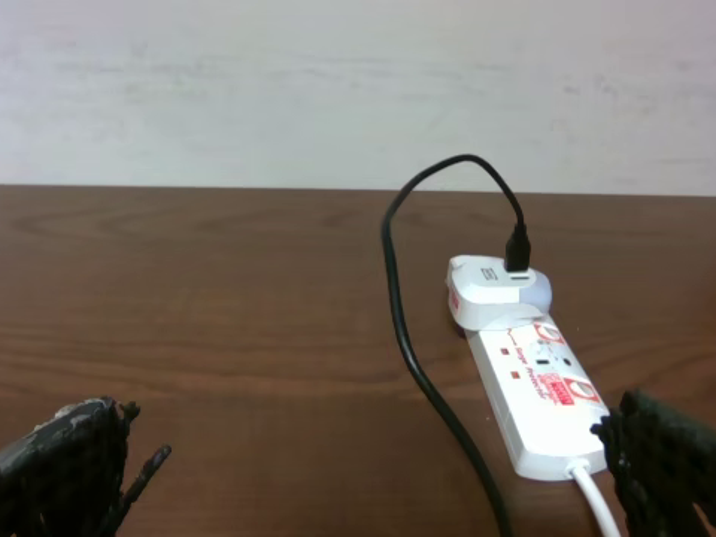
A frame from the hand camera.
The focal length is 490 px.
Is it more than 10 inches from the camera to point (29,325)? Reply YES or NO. YES
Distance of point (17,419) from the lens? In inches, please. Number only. 11.6
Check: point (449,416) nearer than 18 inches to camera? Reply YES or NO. YES
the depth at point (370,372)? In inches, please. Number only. 13.2
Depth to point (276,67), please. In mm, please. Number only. 538
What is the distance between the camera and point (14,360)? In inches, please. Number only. 13.3
